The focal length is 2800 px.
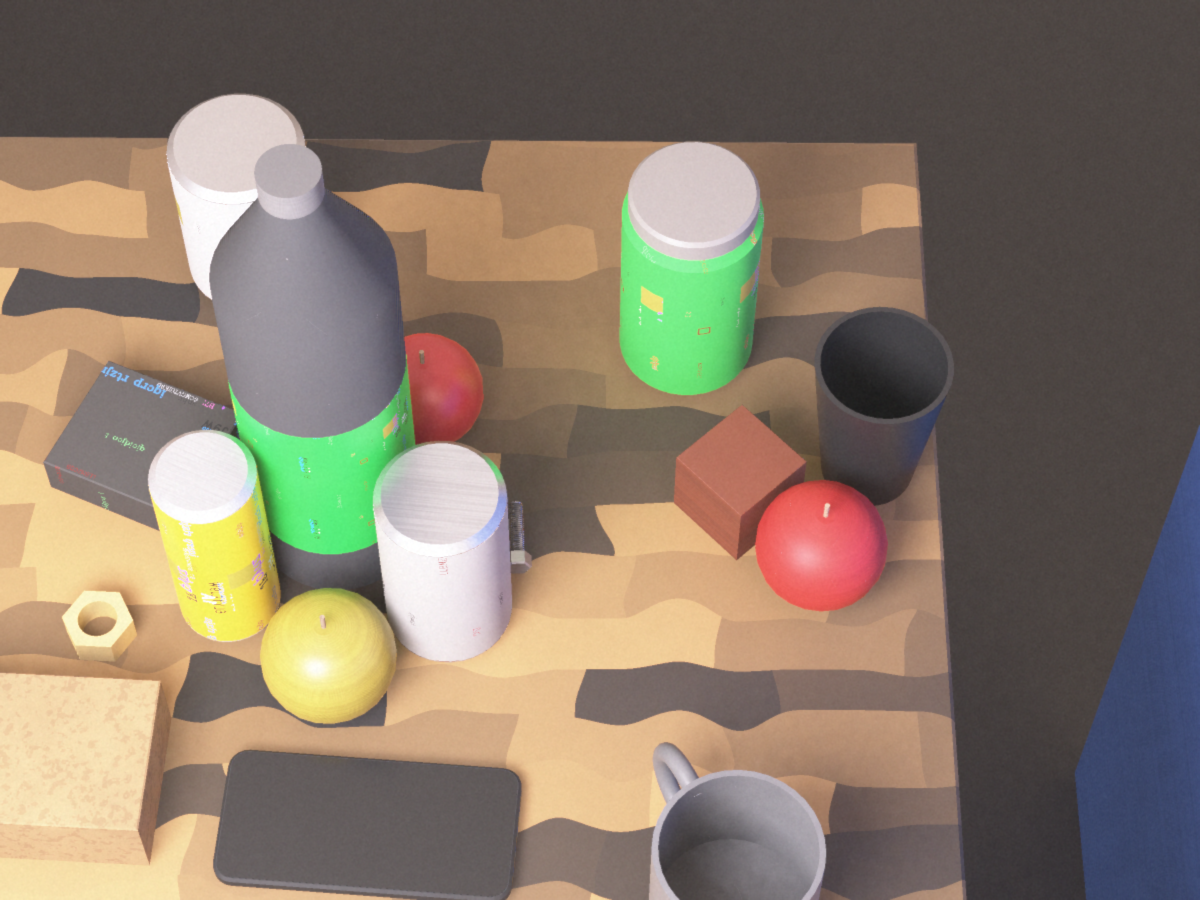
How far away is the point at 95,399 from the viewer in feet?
4.967

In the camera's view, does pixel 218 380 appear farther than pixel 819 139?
No

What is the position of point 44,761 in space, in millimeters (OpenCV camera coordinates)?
(-275, 154, 1384)

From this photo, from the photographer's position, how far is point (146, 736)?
1.391 metres

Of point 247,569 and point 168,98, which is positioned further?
point 168,98

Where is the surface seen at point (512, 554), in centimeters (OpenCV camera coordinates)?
(-4.6, 5.5, 148.3)

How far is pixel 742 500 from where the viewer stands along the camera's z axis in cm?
145.9

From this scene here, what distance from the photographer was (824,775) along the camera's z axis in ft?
4.697

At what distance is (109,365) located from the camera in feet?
5.004

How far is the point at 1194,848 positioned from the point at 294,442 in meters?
0.852

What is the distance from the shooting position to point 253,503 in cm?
137.4

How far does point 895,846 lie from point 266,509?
1.192 feet

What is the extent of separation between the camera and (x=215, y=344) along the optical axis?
156.6cm

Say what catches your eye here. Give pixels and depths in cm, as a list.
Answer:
- cube (735, 479): 146.6 cm
- can (444, 550): 136.1 cm

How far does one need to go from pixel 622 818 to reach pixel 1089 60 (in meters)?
1.596

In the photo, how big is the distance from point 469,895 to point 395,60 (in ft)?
5.135

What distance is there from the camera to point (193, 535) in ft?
4.489

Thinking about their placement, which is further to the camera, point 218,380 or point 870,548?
point 218,380
